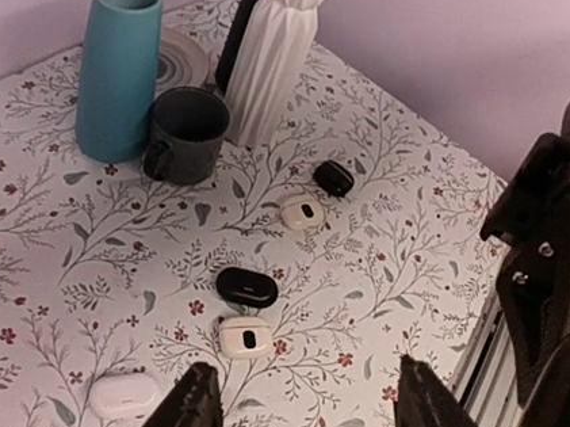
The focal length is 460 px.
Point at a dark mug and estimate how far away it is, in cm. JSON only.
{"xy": [191, 119], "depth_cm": 55.5}
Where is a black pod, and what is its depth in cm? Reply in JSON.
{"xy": [241, 286], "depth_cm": 46.2}
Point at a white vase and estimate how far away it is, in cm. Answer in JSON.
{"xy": [283, 22], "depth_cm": 49.5}
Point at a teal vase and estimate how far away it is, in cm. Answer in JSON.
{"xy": [121, 39], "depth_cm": 41.1}
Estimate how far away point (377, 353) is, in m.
0.48
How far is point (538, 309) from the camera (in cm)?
16.8
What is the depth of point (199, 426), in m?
0.07
